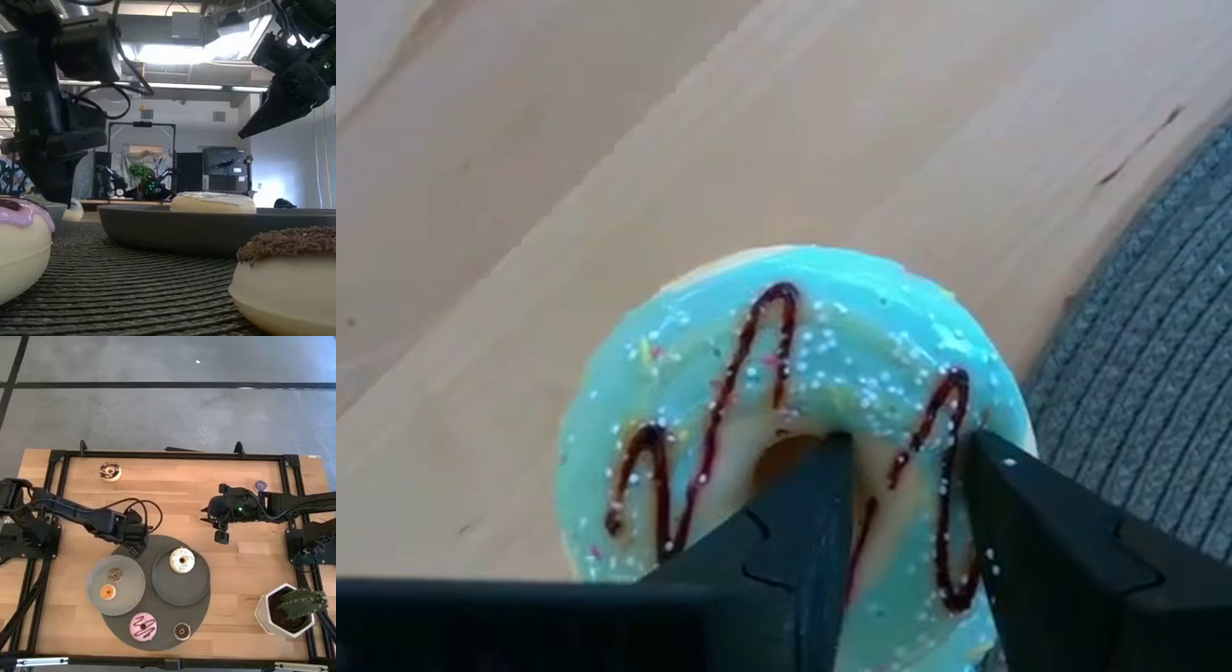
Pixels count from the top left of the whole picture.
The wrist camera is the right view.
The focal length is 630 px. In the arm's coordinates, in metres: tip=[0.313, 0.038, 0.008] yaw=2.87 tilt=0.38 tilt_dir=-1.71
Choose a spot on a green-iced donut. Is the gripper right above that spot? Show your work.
Green-iced donut: pixel (696, 367)
Going straight down, the gripper lands at: (893, 463)
Error right in the picture ~ -0.030 m
Error up in the picture ~ 0.017 m
Picture right, in the arm's axes = (cos(yaw), sin(yaw)) = (cos(2.87), sin(2.87)) = (-0.963, 0.268)
Picture up, in the arm's axes = (-sin(yaw), cos(yaw)) = (-0.268, -0.963)
Move = error right * picture right + error up * picture up = -0.030 * (-0.963, 0.268) + 0.017 * (-0.268, -0.963) = (0.024, -0.024) m
New position = tip + move = (0.313, 0.038) + (0.024, -0.024) = (0.337, 0.014) m
Length of the move = sqrt(0.024**2 + (-0.024)**2) = 0.034 m
Lined up (within 0.02 m)? 0.034 >= 0.02, so no
